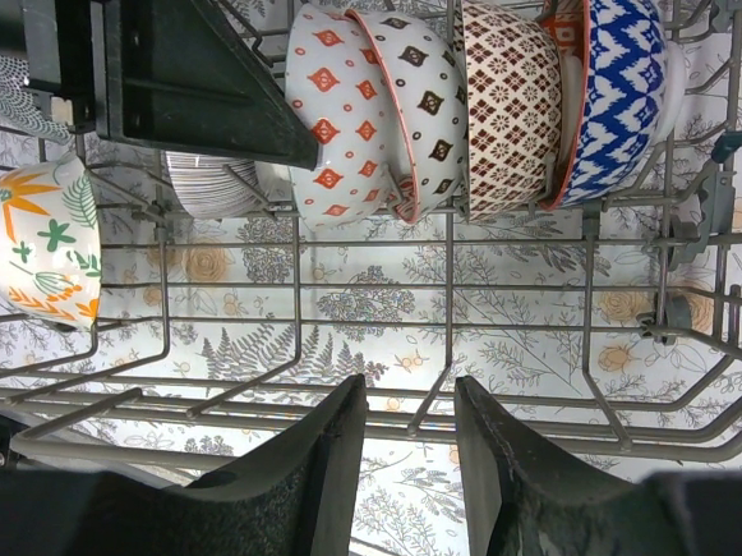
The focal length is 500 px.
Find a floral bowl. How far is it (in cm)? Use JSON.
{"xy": [51, 242], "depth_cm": 29.9}
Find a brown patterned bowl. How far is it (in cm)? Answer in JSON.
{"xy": [511, 58], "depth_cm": 22.2}
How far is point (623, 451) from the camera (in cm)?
19.9
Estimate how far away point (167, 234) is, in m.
0.405
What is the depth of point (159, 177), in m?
0.402
